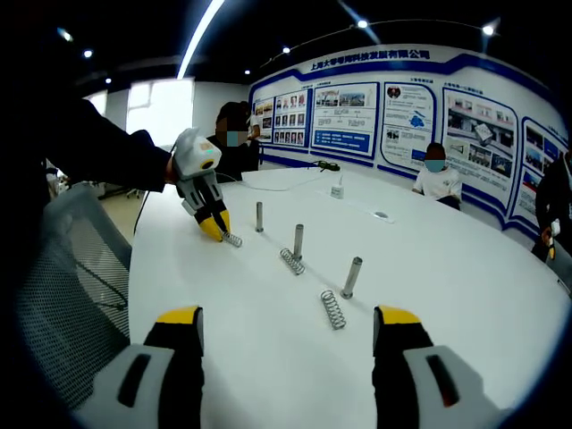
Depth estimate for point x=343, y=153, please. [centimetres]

247 centimetres.

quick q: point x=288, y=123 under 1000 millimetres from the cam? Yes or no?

No.

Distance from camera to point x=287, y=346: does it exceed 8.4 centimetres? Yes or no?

Yes.

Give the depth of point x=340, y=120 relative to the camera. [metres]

2.33 metres.

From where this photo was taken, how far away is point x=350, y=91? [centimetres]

204 centimetres.

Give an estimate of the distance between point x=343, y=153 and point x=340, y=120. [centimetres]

49 centimetres.

